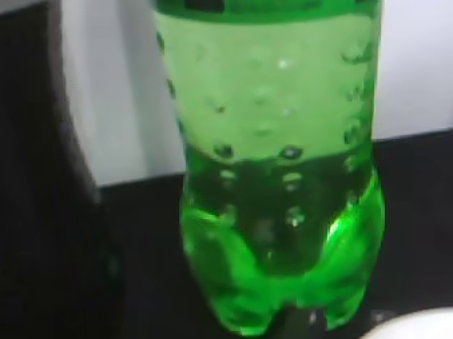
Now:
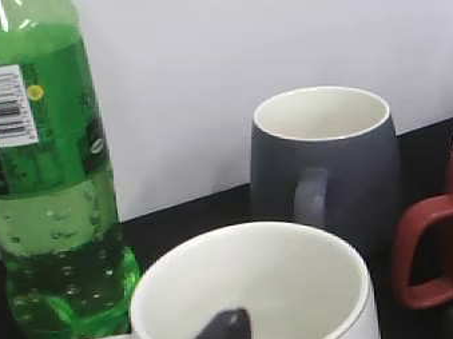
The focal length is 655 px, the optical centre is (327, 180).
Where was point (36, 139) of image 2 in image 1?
out of view
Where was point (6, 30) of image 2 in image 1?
out of view
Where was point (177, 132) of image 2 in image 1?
[422, 27]
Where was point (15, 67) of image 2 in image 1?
out of view
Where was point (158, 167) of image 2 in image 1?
[387, 76]
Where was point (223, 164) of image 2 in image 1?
out of view
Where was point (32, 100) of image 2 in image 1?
out of view
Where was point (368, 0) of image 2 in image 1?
out of view
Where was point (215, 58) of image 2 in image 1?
out of view
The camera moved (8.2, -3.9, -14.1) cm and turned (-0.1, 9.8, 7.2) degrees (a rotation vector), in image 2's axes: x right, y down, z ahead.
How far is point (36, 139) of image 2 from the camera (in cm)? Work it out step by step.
Match in image 1: out of view, so can't triangulate
Estimated depth ≈ 27.3 cm
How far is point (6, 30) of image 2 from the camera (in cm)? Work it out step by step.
Match in image 1: out of view, so can't triangulate
Estimated depth ≈ 26.0 cm
